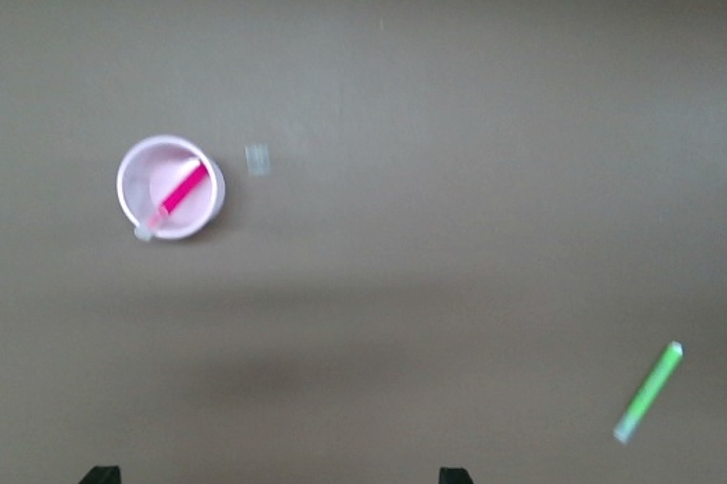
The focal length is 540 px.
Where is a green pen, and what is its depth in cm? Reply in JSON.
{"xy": [670, 357], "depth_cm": 64.5}
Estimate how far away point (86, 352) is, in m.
0.60
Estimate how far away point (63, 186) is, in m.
0.57
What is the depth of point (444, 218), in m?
0.60
